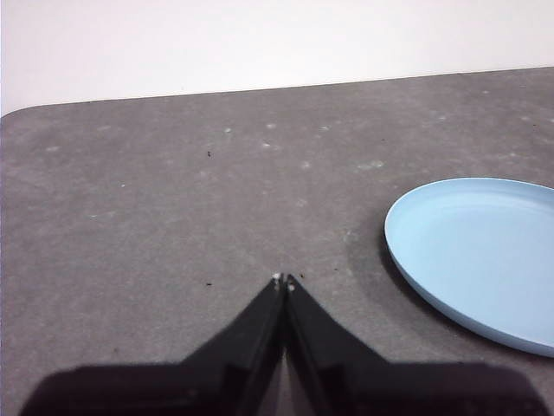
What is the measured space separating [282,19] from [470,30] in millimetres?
370

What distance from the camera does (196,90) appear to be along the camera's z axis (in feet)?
2.421

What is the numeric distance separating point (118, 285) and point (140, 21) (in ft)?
1.728

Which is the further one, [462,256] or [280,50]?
[280,50]

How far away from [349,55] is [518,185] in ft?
1.556

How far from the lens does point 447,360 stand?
24.6cm

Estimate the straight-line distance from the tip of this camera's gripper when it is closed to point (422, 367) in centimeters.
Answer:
7.9

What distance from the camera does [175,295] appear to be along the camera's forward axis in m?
0.298

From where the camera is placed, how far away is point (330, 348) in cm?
8.3

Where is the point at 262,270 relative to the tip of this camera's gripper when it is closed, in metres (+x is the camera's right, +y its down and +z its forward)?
(-0.017, 0.024, 0.187)

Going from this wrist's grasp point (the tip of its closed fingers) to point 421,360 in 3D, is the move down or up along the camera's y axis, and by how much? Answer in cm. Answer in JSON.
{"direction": "down", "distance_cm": 6.8}

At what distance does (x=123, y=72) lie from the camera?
700 millimetres

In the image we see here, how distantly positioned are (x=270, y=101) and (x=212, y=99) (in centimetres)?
10.7

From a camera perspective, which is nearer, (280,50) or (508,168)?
(508,168)

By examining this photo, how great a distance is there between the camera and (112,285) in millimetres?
308

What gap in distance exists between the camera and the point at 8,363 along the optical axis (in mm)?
250

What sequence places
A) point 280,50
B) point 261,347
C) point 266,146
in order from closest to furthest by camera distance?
point 261,347
point 266,146
point 280,50

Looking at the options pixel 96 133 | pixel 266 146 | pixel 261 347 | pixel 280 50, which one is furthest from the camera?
pixel 280 50

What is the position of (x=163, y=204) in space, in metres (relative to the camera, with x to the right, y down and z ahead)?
(-0.125, -0.005, 0.409)

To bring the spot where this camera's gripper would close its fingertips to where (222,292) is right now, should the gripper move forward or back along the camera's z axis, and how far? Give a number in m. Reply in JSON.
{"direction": "forward", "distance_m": 0.167}

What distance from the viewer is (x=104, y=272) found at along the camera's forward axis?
1.054 feet

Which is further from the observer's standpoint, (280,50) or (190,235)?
(280,50)

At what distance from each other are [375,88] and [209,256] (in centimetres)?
53.4

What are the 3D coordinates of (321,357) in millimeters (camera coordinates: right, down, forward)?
(8, 30, 80)

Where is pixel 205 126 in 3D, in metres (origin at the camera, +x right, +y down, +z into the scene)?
(-0.119, -0.124, 0.598)

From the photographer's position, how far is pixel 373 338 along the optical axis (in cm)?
26.1

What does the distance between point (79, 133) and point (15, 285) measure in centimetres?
33.6
